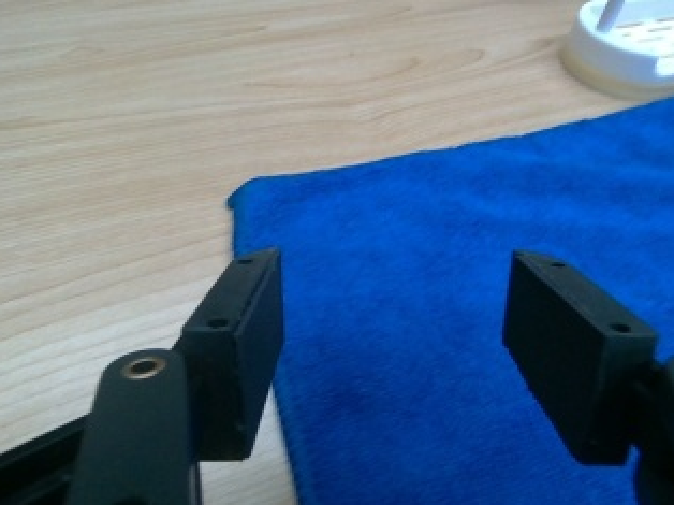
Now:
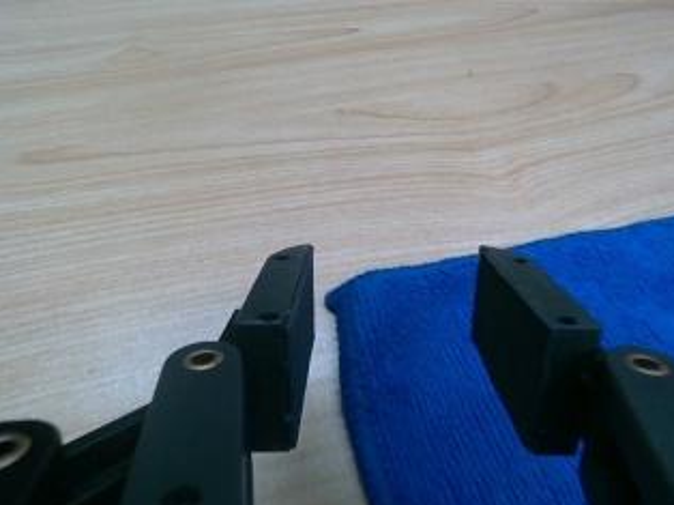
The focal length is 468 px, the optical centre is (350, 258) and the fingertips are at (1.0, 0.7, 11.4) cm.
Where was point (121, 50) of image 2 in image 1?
[71, 49]
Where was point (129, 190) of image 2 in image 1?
[80, 143]
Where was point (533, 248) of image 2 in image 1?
[383, 163]
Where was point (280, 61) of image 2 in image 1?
[201, 52]
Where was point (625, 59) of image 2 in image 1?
[477, 39]
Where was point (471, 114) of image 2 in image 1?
[348, 82]
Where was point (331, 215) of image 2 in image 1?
[235, 152]
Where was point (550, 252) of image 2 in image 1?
[396, 165]
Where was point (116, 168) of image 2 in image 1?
[69, 129]
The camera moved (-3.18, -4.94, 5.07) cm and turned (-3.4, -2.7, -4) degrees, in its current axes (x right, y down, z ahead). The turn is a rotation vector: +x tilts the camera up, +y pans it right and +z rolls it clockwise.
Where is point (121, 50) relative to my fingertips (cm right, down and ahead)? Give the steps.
Same point in image 1: (71, 49)
Lens distortion: small
With the camera's turn undone = (71, 49) rotated by (3.4, 2.7, 4) degrees = (108, 2)
Shift in y = 2 − 50 = -48 px
Pixels from centre = 2 − 258 = -256 px
Depth = (focal length × move down − pixels from centre × move ahead) / shift = (468 × (-4.94) − (-256) × 5.07) / (-48) = (-2311.92 − (-1297.92)) / (-48) = -1014 / (-48) = 21.1 cm
Right of the camera = (x − centre x) × depth / focal length = (121 − 350) × 21.1 / 468 = -10.3 cm
Down from the camera = (y − centre y) × depth / focal length = (50 − 258) × 21.1 / 468 = -9.4 cm
From the fingertips = (right, down, depth) − fingertips = (-10.3, -9.4, 21.1) − (1.0, 0.7, 11.4) = (-11.3, -10.1, 9.7) cm
Between the fingers? no
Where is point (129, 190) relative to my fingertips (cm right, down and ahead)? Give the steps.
Same point in image 1: (80, 143)
Lens distortion: small
With the camera's turn undone = (80, 143) rotated by (3.4, 2.7, 4) degrees = (114, 99)
Shift in y = 99 − 190 = -91 px
Pixels from centre = 99 − 258 = -159 px
Depth = (focal length × move down − pixels from centre × move ahead) / shift = (468 × (-4.94) − (-159) × 5.07) / (-91) = (-2311.92 − (-806.13)) / (-91) = -1505.79 / (-91) = 16.5 cm
Right of the camera = (x − centre x) × depth / focal length = (129 − 350) × 16.5 / 468 = -7.8 cm
Down from the camera = (y − centre y) × depth / focal length = (190 − 258) × 16.5 / 468 = -2.4 cm
From the fingertips = (right, down, depth) − fingertips = (-7.8, -2.4, 16.5) − (1.0, 0.7, 11.4) = (-8.8, -3.1, 5.1) cm
Between the fingers? no
